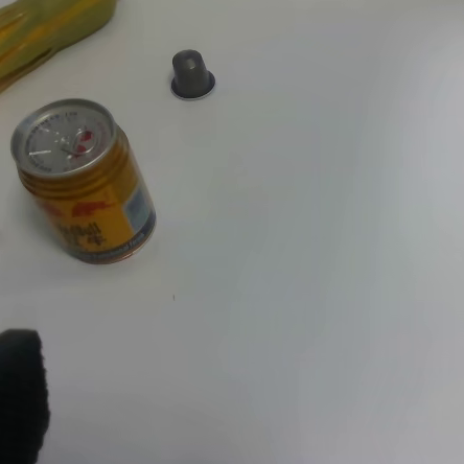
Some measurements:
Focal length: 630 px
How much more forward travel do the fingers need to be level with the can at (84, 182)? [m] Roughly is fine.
Approximately 0.25 m
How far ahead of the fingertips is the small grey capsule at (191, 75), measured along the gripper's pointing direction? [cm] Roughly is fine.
Approximately 41 cm
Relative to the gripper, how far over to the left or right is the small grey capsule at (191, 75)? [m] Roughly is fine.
0.07 m left
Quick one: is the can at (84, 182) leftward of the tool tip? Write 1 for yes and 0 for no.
1
